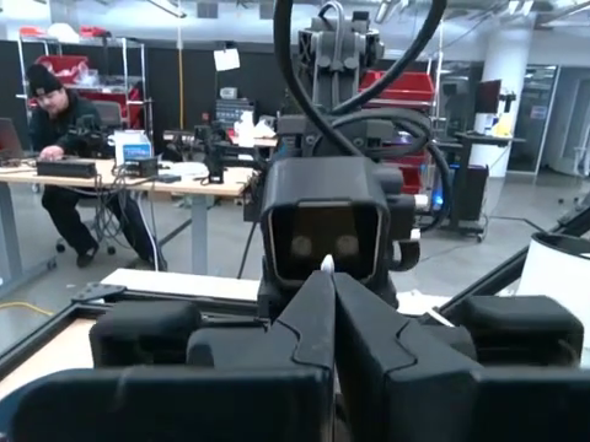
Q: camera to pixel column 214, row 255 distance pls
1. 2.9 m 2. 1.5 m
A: 1.
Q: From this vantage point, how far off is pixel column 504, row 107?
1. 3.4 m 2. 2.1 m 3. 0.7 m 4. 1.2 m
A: 1.
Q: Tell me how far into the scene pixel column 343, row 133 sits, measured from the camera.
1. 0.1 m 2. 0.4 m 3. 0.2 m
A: 3.
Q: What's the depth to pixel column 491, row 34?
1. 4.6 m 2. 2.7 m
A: 1.
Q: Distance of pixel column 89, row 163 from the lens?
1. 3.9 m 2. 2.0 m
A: 2.
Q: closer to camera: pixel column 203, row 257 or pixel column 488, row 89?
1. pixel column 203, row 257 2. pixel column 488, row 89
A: 1.
